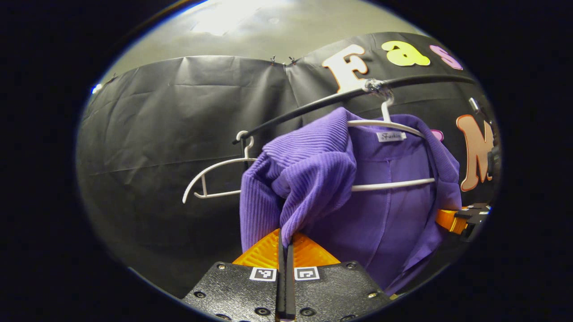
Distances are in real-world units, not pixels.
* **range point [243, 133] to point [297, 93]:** 22.5 inches.
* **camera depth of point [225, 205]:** 18.3 inches.
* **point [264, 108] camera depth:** 24.3 inches.
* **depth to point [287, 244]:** 4.0 inches.
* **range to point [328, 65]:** 22.2 inches.
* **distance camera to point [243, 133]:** 14.7 inches.
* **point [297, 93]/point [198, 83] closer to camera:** Point [198, 83].
